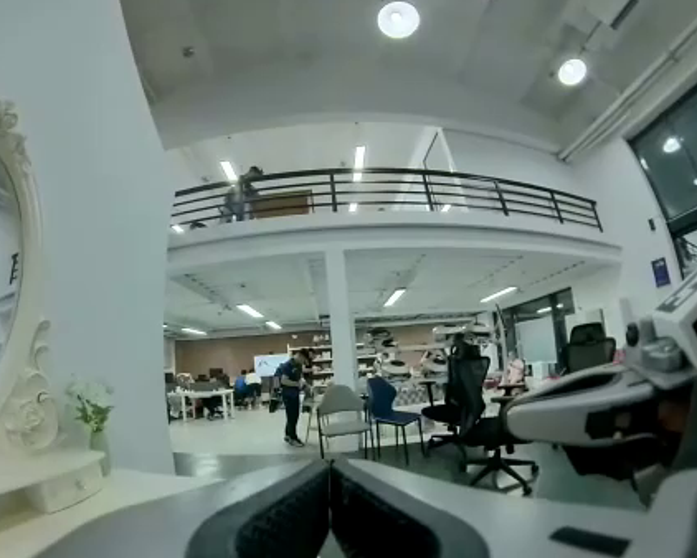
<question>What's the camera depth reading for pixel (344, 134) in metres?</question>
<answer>4.36m</answer>
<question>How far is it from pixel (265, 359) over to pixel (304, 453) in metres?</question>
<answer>2.56m</answer>
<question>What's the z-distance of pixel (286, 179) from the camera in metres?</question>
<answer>3.66m</answer>
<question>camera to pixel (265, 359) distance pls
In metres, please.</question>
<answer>4.75m</answer>
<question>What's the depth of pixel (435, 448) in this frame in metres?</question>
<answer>2.24m</answer>
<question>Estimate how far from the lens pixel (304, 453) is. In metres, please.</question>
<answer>2.56m</answer>
